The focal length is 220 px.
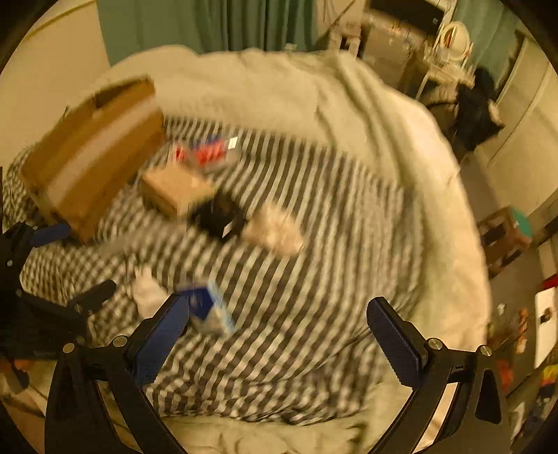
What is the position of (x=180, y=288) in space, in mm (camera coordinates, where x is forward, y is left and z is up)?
(255, 125, -66)

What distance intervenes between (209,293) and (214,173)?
0.22 meters

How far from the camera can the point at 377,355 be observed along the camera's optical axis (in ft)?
0.76

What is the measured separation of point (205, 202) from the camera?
11.87 inches

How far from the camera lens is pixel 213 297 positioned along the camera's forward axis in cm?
24.5

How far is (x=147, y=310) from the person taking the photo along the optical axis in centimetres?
23.1

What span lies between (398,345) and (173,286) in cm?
26.3

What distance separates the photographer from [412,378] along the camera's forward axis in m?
0.06

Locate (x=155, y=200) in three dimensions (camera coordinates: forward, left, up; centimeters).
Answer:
(29.3, 18.9, 5.7)

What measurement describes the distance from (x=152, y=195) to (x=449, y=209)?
0.56 m

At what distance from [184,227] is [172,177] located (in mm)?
87

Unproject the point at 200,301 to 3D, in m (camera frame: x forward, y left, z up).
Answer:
(0.243, 0.094, -0.077)

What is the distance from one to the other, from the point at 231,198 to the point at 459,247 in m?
0.42

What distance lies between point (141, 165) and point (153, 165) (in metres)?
0.03

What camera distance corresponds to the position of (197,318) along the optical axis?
9.41 inches

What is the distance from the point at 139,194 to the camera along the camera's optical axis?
309 mm

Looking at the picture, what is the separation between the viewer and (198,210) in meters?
0.30

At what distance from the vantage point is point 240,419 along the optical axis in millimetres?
202
